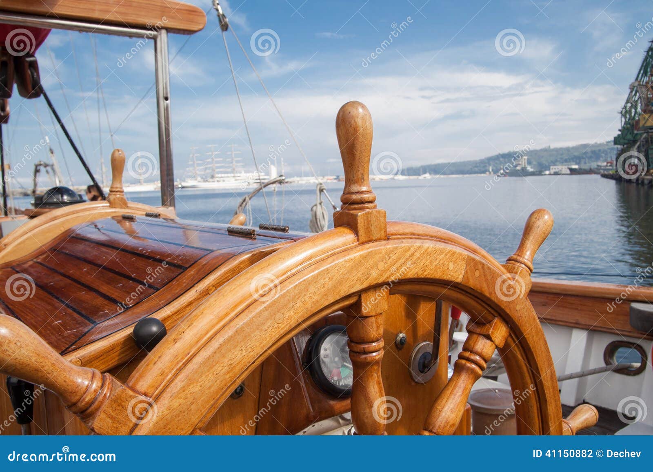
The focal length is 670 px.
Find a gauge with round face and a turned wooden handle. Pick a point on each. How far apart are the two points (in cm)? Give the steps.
Gauge with round face: pixel (330, 360), depth ≈ 112.5 cm
Turned wooden handle: pixel (464, 377), depth ≈ 104.6 cm
Difference across the image ≈ 20.8 cm
Depth difference = 112.5 − 104.6 = 7.9 cm
Total distance = √(difference across the image² + depth difference²) = √(20.8² + 7.9²) = 22.2 cm
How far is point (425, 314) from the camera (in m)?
1.212
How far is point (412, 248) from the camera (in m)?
0.952
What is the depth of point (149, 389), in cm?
80.2
